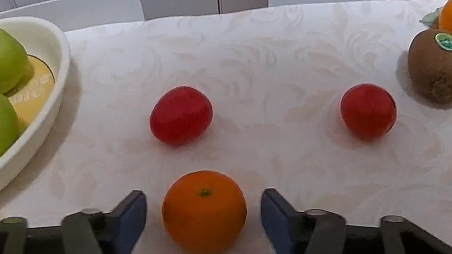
To approach the orange @ (204, 205) from the side facing the kiwi, do I come in from the left or right, in the camera view?
1) left
2) right
2) right
After a 180-degree roll of the camera about its lens axis, is the kiwi pictured to the right or left of the orange @ (204, 205)?
1) right
2) left
2) left
Rejecting the object shown lower in the frame, which of the orange @ (204, 205) or the kiwi would be chosen?
1) the orange
2) the kiwi
2) the kiwi
